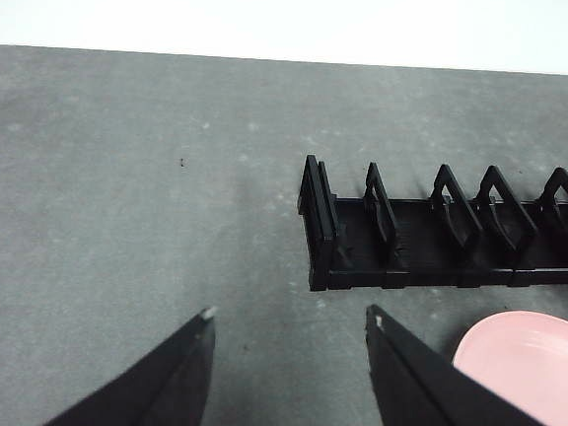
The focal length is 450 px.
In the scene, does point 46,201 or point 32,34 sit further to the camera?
point 32,34

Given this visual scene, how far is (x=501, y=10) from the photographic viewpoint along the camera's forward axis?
2.443 feet

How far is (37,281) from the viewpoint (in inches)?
16.46

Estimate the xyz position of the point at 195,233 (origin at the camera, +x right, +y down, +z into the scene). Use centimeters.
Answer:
(-9.4, 2.2, 47.7)

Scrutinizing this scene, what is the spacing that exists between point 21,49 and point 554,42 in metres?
0.90

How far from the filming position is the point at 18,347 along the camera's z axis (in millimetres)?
372

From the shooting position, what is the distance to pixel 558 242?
51.1 centimetres

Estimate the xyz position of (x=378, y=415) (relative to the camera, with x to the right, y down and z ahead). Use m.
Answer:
(0.077, 0.165, 0.364)

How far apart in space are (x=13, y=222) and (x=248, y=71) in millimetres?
416

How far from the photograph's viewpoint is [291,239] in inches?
19.13

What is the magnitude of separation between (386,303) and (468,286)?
0.311ft

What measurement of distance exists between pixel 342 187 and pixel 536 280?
0.24 meters

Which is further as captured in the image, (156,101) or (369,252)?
(156,101)

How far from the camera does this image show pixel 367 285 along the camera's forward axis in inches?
17.64

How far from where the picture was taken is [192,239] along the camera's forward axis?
47.1cm

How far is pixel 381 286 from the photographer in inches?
17.85

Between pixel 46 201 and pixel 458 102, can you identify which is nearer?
pixel 46 201

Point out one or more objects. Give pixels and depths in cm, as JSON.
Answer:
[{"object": "dark table", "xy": [116, 194], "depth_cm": 50.5}]
